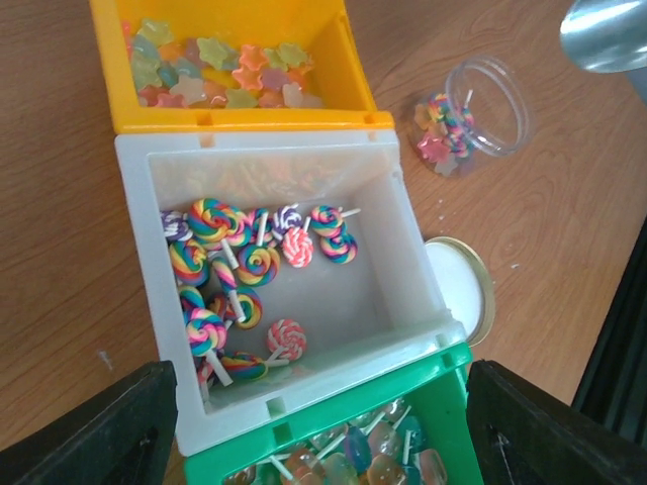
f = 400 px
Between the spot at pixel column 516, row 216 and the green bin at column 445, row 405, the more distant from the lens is the spot at pixel column 516, row 216.
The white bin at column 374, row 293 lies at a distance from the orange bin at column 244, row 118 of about 15cm.
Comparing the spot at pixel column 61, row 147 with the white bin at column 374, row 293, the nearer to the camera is the spot at pixel column 61, row 147.
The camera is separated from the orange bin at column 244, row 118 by 18cm.
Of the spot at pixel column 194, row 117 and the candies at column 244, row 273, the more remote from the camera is the candies at column 244, row 273.
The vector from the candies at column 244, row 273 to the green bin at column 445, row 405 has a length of 15cm.
